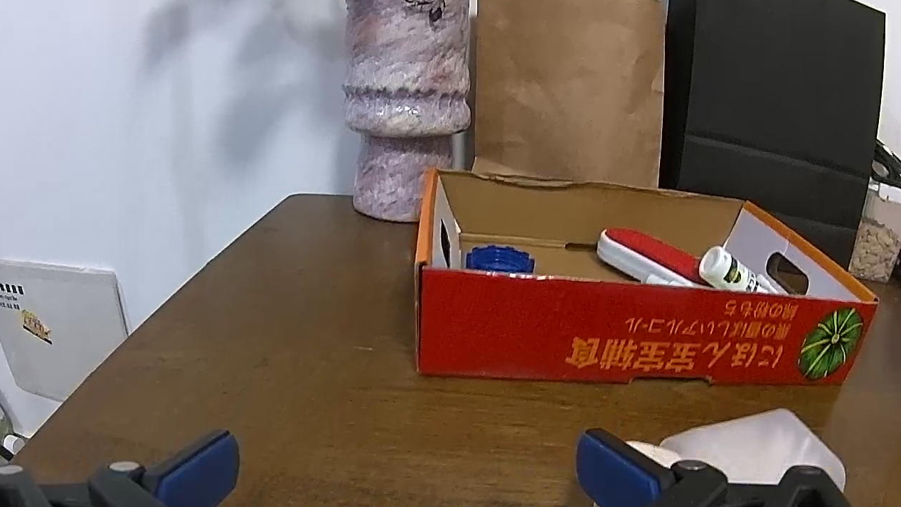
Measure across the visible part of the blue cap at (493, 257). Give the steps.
Real span ≈ 5.6 cm
Edges: (465, 255), (535, 261)
Apparent span = √((535 - 465)² + (261 - 255)²) = 70 px
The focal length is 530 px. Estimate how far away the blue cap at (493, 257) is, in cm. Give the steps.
Depth = focal length · real span / apparent span = 530 · 5.6 / 70 = 42.4 cm
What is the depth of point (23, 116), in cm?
67.9
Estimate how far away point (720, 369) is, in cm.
29.3
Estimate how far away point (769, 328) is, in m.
0.275
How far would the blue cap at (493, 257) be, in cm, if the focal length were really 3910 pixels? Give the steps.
Depth = focal length · real span / apparent span = 3910 · 5.6 / 70 = 312.8 cm
